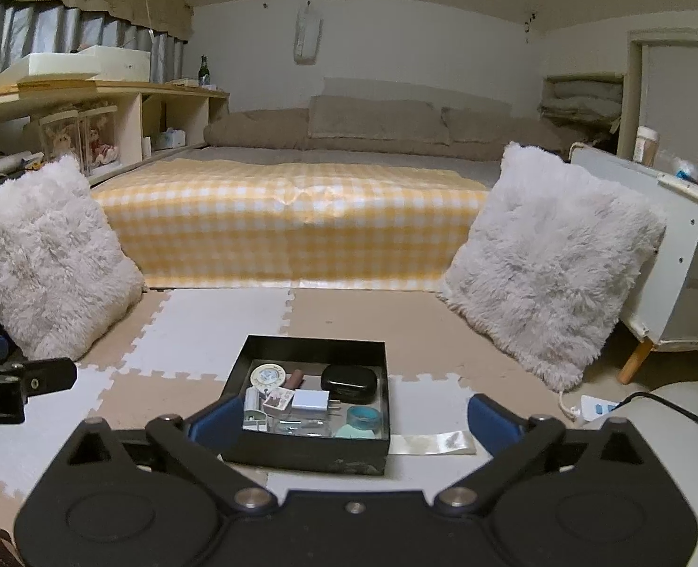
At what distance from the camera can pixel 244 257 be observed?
731 mm

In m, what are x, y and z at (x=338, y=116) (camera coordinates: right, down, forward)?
(-0.060, -0.884, 1.702)

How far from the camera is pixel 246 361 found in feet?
1.592

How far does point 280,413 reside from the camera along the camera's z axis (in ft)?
1.401

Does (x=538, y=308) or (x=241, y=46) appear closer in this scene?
(x=538, y=308)

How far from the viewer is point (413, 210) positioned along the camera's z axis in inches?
26.80

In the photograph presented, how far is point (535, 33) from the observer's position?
1628mm

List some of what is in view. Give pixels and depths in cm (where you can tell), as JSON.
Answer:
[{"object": "black box", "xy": [303, 452], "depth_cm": 34.5}, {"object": "black case", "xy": [351, 383], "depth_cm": 46.3}, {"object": "foam floor mat", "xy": [210, 326], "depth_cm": 62.8}, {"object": "teal ring", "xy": [364, 417]}, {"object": "white charger", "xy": [310, 399], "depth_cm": 44.0}, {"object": "yellow checked cover", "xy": [294, 218], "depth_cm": 67.2}]

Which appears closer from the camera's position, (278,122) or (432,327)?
(432,327)

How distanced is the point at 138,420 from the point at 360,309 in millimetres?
463

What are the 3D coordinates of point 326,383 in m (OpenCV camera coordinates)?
(-0.031, 0.138, 0.468)

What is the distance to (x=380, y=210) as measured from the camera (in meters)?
0.677

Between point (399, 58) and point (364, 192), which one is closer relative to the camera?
point (364, 192)

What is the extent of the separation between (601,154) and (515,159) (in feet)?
0.650

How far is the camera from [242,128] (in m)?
1.628

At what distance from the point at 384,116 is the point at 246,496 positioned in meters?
1.945

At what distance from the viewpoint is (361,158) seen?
5.255 feet

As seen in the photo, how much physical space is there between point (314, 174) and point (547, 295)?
0.598 m
